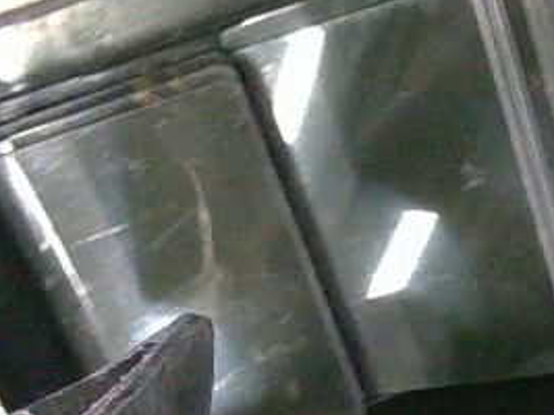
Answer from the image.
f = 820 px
**Question:** In this image, is pixel (395, 140) over 3 inches away from the camera?
**Answer:** Yes.

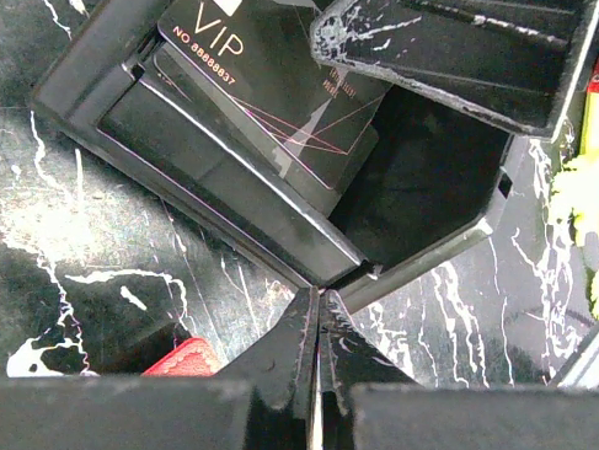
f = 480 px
**Question:** In this image, is pixel (304, 386) over 5.1 inches away from the camera?
**Answer:** No.

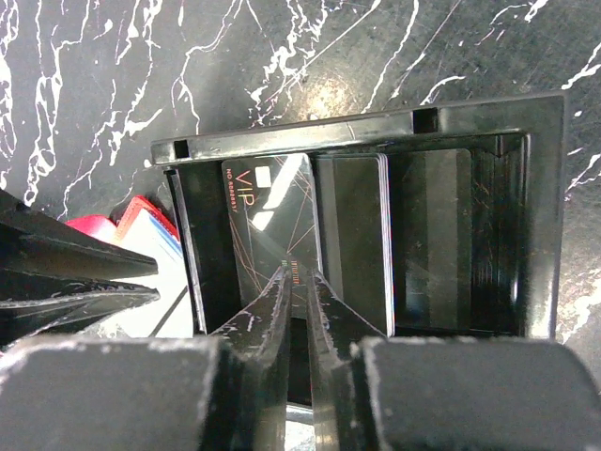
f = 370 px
**Question:** In this image, is pixel (392, 259) over 8.8 inches away from the camera?
**Answer:** No.

